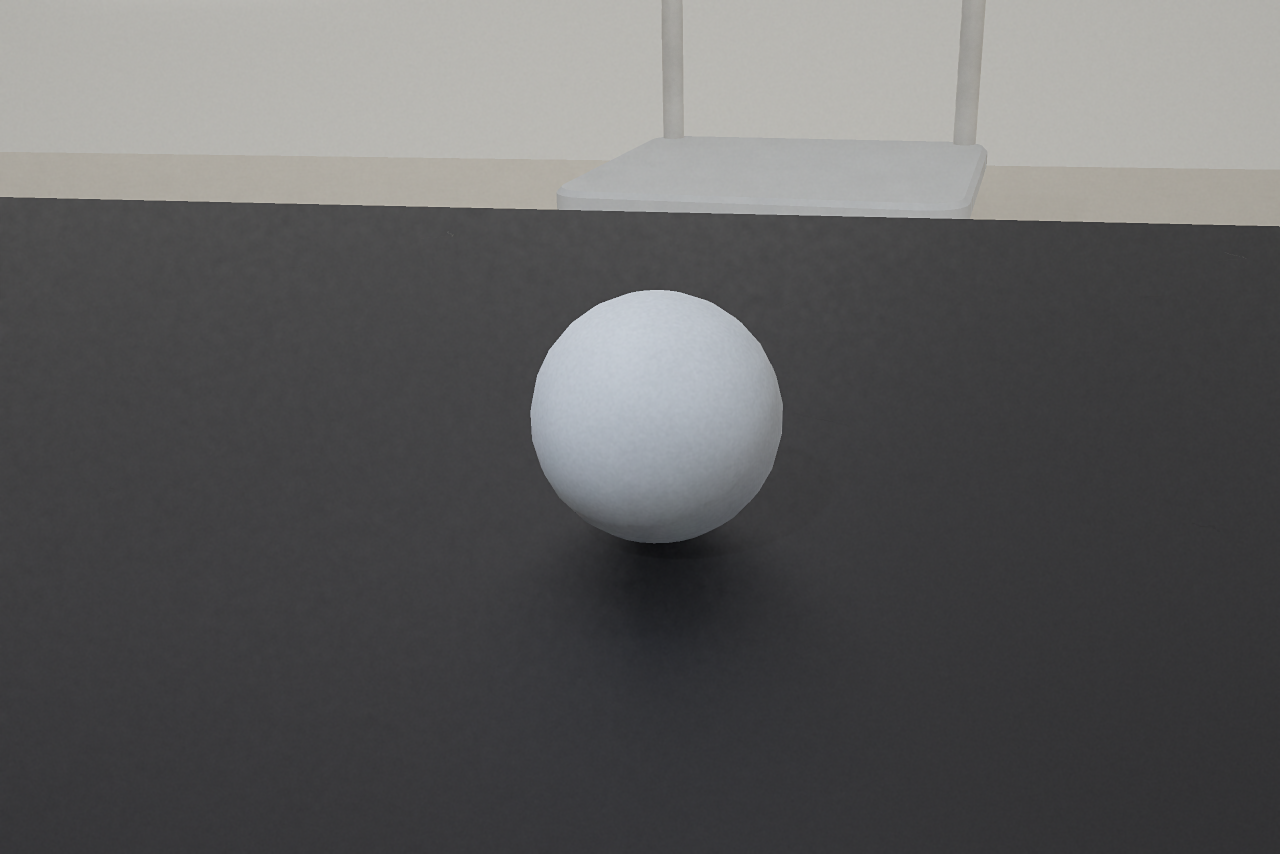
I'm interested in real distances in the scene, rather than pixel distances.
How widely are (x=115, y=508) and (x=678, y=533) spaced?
10.9cm

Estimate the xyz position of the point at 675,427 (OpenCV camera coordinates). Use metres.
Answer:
(0.005, 0.000, 0.194)

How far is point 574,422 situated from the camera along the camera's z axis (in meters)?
0.199

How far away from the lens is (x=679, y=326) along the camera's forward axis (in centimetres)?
20.0

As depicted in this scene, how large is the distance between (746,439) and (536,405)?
3.5 centimetres

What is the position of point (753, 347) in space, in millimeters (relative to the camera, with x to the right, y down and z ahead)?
(19, -13, 206)

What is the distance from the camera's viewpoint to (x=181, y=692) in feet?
0.584

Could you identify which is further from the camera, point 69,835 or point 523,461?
point 523,461

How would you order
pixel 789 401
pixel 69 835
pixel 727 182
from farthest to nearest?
pixel 727 182, pixel 789 401, pixel 69 835

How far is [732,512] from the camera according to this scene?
208 millimetres

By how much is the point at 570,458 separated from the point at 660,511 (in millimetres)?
17

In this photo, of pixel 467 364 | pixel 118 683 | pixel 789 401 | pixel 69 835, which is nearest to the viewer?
pixel 69 835

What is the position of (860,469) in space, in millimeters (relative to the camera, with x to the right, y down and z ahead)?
(43, 8, 247)

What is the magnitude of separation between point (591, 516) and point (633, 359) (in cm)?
2.8

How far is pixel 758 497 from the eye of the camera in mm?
235

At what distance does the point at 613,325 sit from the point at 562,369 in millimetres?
11

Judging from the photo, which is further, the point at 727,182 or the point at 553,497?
the point at 727,182

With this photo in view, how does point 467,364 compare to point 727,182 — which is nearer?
point 467,364

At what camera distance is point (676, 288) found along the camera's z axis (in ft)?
1.241

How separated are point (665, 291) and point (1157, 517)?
3.79 inches

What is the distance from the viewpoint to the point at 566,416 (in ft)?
0.655

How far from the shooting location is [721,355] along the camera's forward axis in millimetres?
199

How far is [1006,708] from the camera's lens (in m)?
0.170
